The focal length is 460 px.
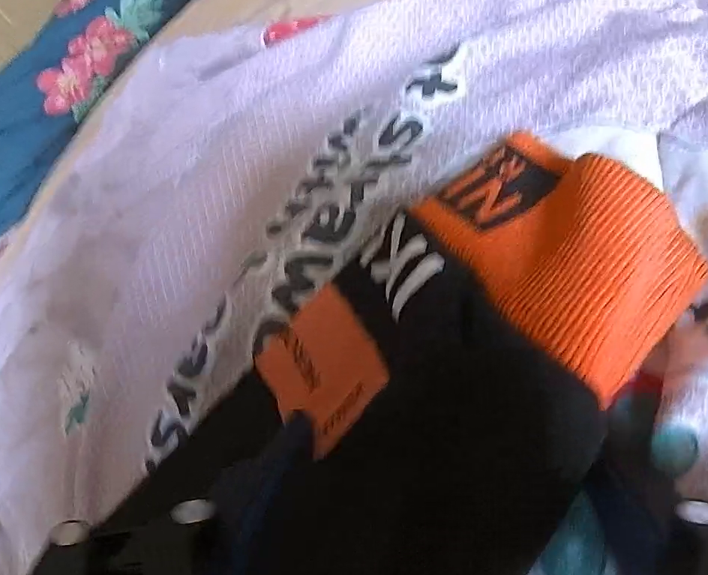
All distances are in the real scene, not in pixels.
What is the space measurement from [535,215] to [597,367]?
42mm

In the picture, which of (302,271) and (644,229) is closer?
(644,229)

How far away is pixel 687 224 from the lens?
9.4 centimetres

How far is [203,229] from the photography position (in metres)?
0.20

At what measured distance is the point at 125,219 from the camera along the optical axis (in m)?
0.29

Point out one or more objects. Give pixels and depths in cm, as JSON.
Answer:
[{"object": "orange cuff", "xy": [570, 277], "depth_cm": 9.0}]

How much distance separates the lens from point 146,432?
0.566 ft

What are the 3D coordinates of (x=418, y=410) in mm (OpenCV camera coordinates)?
(13, 27, 97)

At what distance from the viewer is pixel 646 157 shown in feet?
0.36

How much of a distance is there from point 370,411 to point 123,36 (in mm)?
921

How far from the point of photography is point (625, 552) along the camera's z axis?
63 millimetres

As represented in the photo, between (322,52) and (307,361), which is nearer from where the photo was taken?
(307,361)

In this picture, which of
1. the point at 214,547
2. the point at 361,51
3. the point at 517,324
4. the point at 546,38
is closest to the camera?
the point at 214,547

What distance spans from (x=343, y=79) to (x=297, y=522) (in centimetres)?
18.6

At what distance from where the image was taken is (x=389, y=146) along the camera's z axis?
168 mm

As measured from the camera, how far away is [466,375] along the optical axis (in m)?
0.10

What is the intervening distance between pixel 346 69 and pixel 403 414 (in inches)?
6.78

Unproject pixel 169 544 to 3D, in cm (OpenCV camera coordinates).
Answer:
(-3.5, 4.3, 6.7)
